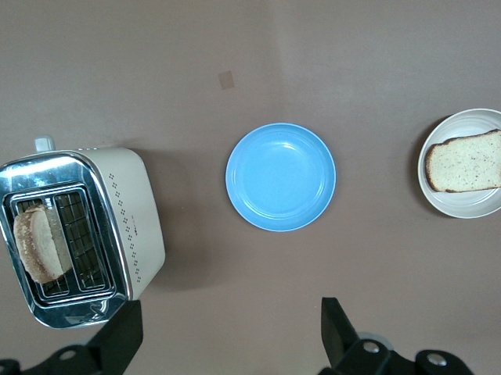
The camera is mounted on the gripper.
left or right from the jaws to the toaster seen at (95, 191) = left
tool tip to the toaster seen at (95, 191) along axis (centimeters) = 24
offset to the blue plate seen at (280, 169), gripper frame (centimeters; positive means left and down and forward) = [-6, -7, 41]
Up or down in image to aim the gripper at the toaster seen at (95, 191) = up
